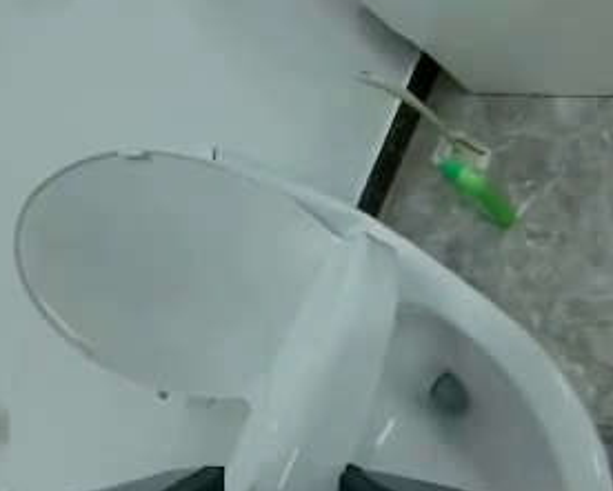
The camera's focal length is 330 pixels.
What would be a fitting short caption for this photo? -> Looking down at an open toilet
Depth reading at the spot at pixel (534, 172)? In metres, please. Just the number. -> 0.676
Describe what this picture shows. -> A white toilet with its lid up is seen from above, with a green bottle and a white-handled brush on the grey patterned floor beside it and dark gripper tips at the bottom edge.
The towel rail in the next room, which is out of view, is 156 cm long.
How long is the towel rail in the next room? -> The towel rail is 156 cm long.
Guess how far the lid at (152, 267) is from the lens. In metres, please. Just the number. -> 0.411
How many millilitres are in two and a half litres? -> 2,500 millilitres
